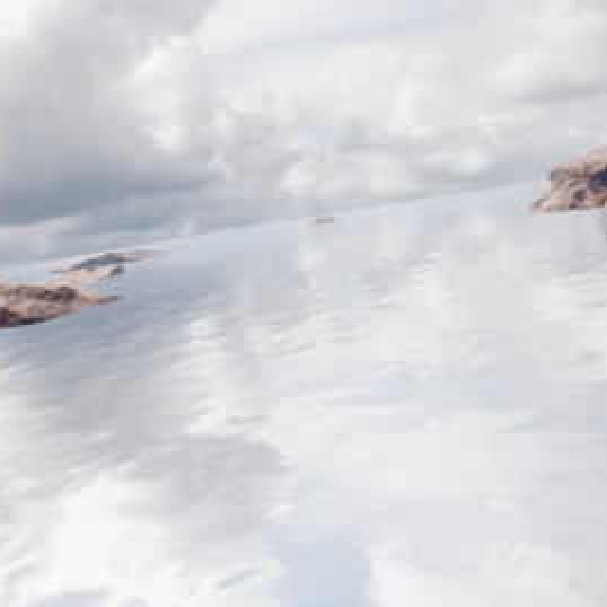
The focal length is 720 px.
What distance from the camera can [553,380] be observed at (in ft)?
169

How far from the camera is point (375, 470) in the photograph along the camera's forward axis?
130 ft

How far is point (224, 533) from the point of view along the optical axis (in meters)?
34.0

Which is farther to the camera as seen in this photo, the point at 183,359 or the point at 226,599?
the point at 183,359

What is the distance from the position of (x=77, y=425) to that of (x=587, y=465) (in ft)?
118

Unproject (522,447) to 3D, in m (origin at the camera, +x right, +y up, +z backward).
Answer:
(10.90, -7.41, -40.46)

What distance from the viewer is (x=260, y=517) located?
116ft

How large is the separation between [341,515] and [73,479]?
18.1 metres

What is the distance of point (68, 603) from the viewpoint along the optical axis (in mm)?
29165

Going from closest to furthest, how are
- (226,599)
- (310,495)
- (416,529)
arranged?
(226,599), (416,529), (310,495)

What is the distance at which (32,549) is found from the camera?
3448 cm

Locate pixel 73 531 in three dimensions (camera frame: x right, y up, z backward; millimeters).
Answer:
(-11852, -11577, -36038)

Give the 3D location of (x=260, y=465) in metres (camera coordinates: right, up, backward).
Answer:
(-2.78, -9.26, -42.11)

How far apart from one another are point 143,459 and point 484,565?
77.3ft

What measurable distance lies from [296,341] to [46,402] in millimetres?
26304

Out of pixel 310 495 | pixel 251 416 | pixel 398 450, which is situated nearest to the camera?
pixel 310 495

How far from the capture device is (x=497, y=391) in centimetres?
5068

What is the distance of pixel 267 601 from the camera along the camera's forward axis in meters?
28.1

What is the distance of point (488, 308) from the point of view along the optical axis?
80131 millimetres

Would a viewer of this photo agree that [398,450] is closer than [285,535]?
No

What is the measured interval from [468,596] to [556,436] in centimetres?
1637

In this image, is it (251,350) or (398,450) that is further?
(251,350)

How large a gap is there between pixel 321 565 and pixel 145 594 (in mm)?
7186
